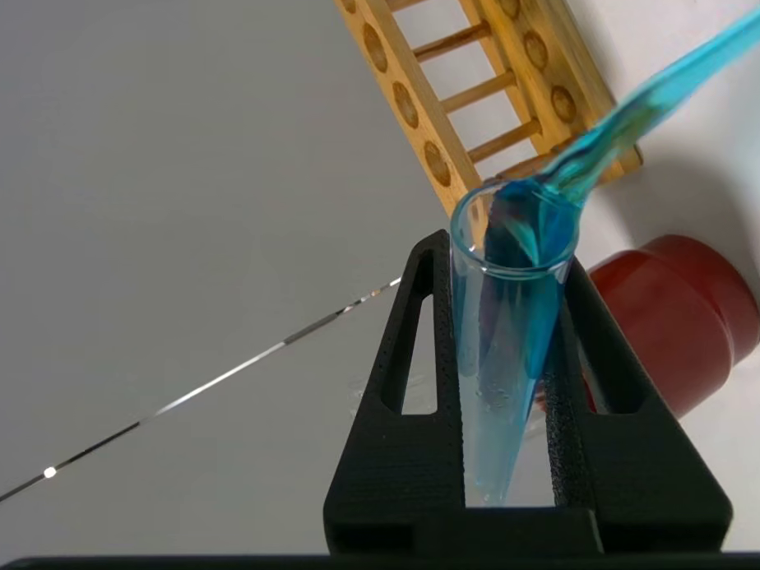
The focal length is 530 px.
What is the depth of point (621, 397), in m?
0.088
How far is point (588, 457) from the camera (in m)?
0.073
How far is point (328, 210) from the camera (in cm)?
42.6
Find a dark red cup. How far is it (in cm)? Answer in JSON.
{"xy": [681, 303], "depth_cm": 22.0}
